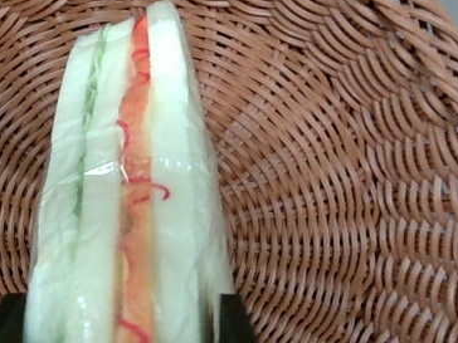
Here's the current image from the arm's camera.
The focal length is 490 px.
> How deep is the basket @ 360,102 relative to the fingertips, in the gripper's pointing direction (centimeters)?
6
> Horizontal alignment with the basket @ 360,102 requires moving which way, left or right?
right
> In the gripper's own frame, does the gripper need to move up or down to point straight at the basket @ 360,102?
up
